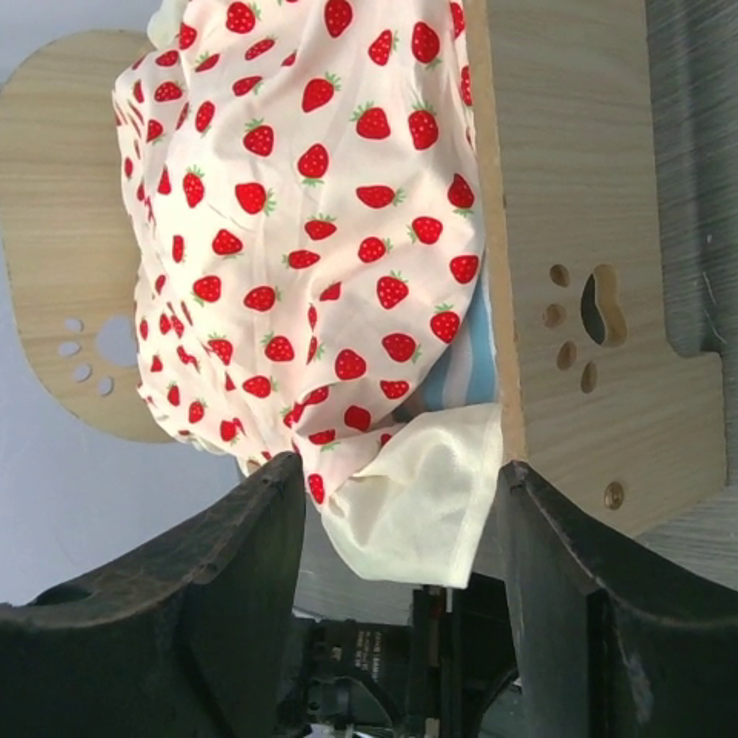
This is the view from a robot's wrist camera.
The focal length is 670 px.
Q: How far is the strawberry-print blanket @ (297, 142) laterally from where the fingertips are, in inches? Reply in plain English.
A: I'd say 2.0 inches left.
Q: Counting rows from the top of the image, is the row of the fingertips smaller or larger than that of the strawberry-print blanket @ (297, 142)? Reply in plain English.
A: The row number is larger for the fingertips.
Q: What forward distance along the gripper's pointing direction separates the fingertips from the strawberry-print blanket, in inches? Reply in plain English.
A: Around 8.2 inches forward.
